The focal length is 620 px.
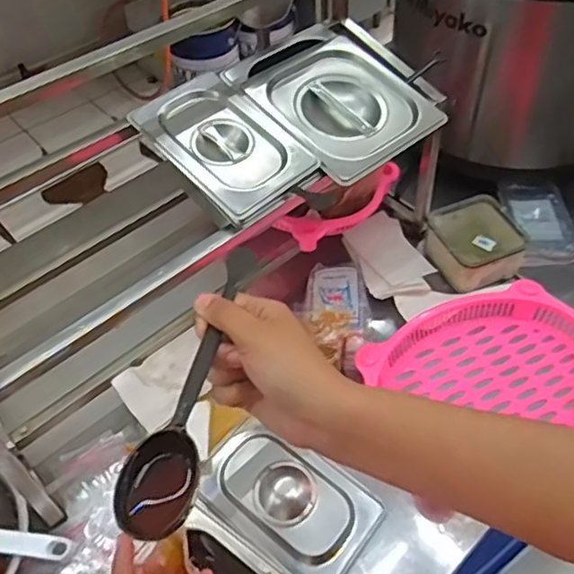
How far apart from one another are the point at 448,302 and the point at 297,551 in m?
0.337

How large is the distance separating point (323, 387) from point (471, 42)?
597 mm

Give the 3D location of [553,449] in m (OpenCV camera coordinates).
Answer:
(0.164, 0.098, 0.385)

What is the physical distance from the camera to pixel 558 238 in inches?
33.79

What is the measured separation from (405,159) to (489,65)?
17.3cm

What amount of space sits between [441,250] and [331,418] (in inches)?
18.64

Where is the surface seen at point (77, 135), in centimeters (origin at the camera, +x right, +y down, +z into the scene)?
(-86.7, -63.2, 253.4)

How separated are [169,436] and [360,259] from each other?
1.644ft

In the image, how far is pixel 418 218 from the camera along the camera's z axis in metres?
0.855

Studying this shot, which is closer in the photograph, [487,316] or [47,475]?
[47,475]

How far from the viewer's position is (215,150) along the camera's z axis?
0.622 meters

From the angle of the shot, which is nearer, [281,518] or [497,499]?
[497,499]

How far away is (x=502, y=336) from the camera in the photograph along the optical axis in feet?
2.476

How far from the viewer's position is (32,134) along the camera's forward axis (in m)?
2.504

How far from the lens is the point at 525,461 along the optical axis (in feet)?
1.242

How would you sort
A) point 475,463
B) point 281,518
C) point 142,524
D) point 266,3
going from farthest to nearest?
point 266,3, point 281,518, point 475,463, point 142,524

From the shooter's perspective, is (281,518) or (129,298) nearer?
(129,298)

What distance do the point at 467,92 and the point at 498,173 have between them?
0.422 ft

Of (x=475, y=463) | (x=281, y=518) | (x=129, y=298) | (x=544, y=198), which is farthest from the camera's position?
(x=544, y=198)

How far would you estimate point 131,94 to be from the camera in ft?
8.595

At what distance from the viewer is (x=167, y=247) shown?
955mm

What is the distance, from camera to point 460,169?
88.9 cm

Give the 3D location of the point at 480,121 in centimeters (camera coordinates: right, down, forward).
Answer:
(29.4, -25.2, 90.5)
